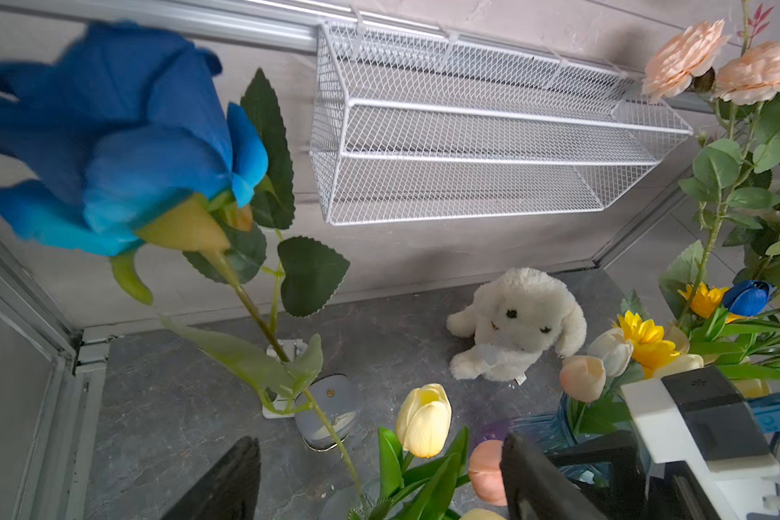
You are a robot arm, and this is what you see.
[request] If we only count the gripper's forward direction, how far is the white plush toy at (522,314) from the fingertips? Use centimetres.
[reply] 32.1 centimetres or so.
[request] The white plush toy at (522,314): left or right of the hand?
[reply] The answer is right.
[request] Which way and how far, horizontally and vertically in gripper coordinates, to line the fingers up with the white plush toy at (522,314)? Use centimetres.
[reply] The gripper should go 20.2 centimetres to the right and 16.4 centimetres down.
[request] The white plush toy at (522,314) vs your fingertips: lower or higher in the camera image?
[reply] In the camera image, the white plush toy at (522,314) appears higher than the fingertips.
